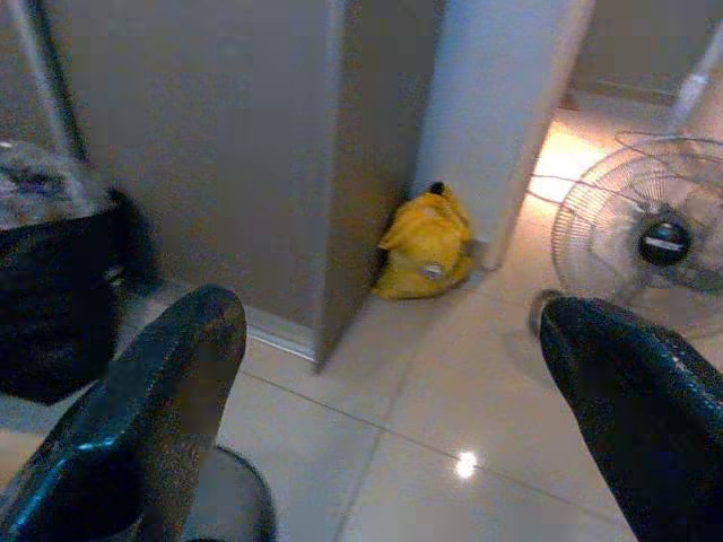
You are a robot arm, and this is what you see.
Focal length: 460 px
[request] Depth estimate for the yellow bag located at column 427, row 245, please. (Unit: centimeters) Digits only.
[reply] 106.9
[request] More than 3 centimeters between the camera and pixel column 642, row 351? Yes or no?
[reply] Yes.
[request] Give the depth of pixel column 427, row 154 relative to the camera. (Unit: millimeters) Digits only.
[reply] 1177
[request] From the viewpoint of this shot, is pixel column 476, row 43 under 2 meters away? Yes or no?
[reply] Yes.
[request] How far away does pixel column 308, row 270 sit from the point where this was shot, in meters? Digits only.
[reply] 0.926
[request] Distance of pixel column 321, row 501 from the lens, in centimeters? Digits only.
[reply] 80.0
